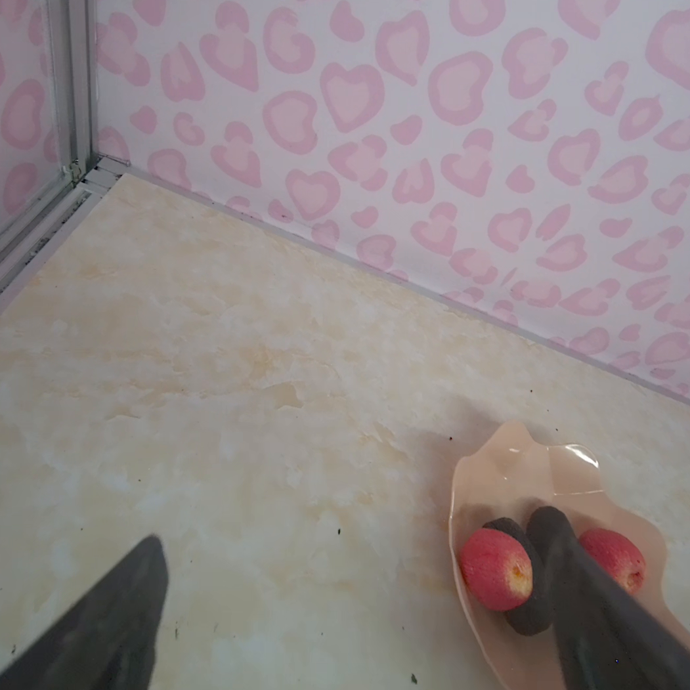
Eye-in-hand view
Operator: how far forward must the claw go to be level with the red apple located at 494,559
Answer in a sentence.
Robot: Along the gripper's pointing direction, the red apple located at 494,559 lies ahead of the fingertips by 16.1 centimetres.
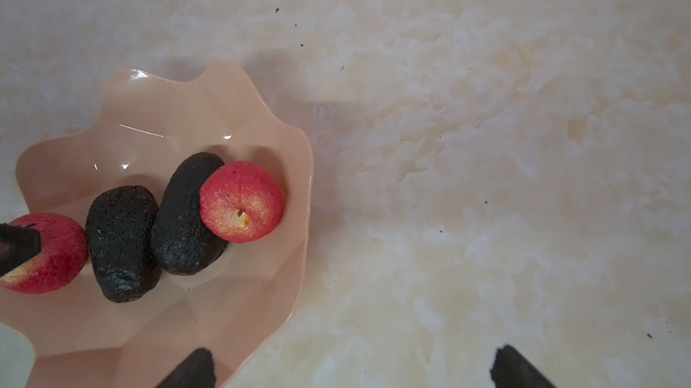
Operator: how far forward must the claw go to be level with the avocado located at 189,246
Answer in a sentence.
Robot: Along the gripper's pointing direction, the avocado located at 189,246 lies ahead of the fingertips by 12.7 centimetres.
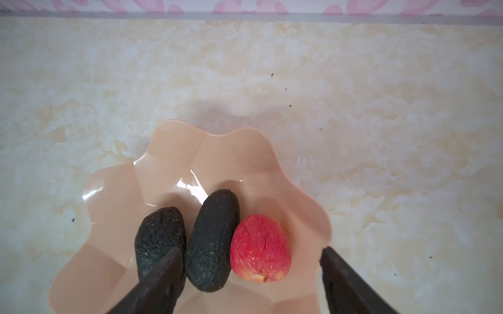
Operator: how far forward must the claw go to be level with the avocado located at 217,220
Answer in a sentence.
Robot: Along the gripper's pointing direction, the avocado located at 217,220 lies ahead of the fingertips by 6.9 centimetres.
